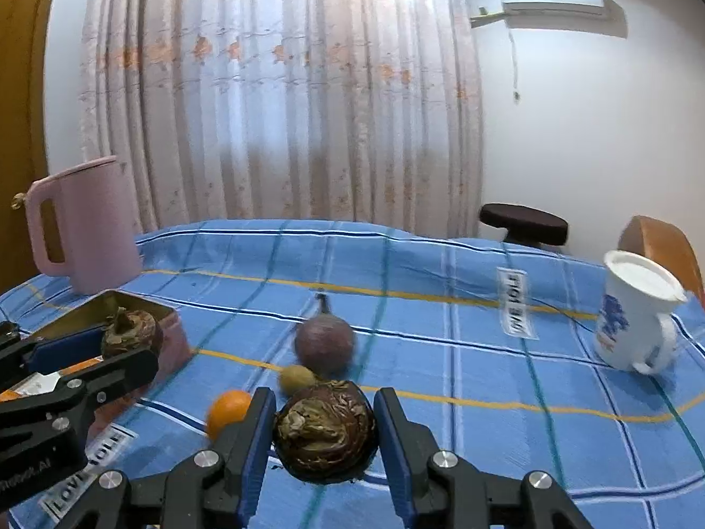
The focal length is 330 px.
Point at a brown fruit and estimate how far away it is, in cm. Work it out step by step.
Position in the image: (322, 338)
Opposite edges: (301, 323), (353, 352)
Apparent span = √((353 − 301)² + (352 − 323)²) = 60 px
Real span ≈ 4.6 cm
Distance = focal length × real span ÷ apparent span = 330 × 4.6 ÷ 60 = 25.3 cm
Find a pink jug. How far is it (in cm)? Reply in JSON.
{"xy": [92, 198], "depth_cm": 38.8}
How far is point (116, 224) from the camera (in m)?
0.437
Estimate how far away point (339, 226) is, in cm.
43.1
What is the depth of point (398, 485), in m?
0.076
